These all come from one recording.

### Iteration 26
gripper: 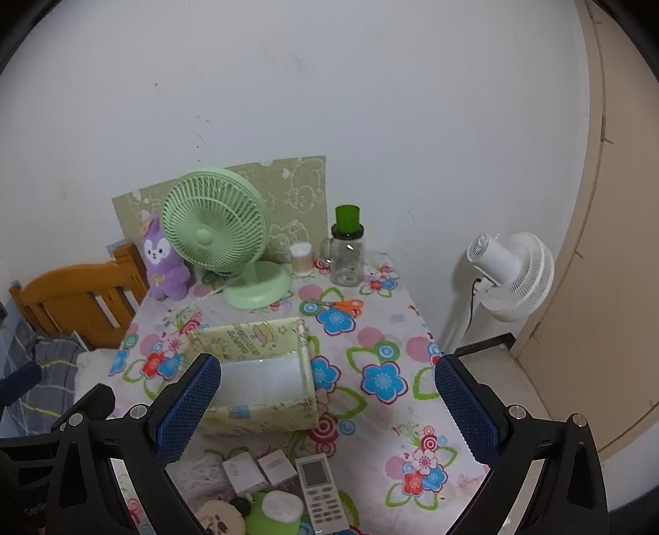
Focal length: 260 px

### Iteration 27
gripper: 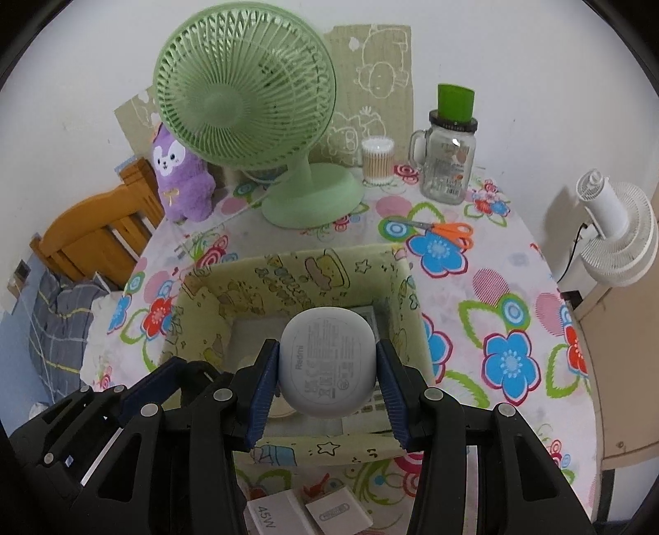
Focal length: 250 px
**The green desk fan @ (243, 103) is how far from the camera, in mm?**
It's about 183 millimeters away.

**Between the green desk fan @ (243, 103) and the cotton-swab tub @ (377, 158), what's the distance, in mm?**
Straight line: 247 millimeters.

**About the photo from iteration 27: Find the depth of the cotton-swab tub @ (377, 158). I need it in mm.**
369 millimeters, roughly.

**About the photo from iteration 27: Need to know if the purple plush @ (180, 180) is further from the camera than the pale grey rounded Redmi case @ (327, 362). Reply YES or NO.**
YES

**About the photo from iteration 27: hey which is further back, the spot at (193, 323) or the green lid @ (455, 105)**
The green lid @ (455, 105).

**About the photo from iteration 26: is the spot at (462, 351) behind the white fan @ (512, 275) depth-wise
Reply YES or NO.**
YES

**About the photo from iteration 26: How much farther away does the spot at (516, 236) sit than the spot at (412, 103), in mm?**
143 millimeters, approximately.

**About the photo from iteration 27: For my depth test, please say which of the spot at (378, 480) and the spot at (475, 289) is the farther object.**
My answer is the spot at (475, 289).

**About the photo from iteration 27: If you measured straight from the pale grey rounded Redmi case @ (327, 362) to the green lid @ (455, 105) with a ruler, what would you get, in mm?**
It's about 337 millimeters.

